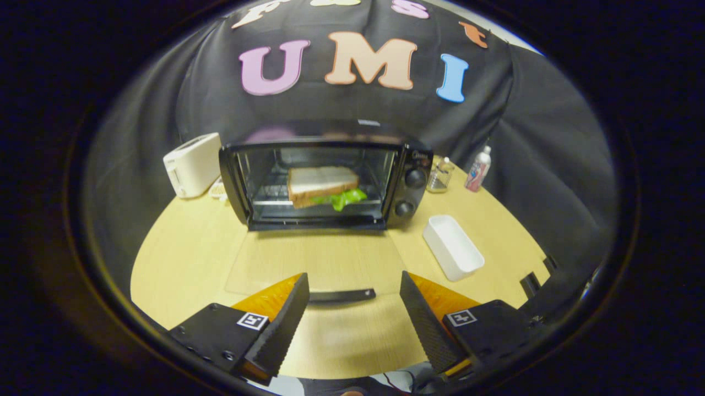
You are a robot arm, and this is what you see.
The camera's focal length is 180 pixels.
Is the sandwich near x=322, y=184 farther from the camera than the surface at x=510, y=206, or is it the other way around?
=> The surface at x=510, y=206.
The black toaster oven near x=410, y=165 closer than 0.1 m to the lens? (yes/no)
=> No.
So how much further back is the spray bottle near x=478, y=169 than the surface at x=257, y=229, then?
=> 0.24 m.
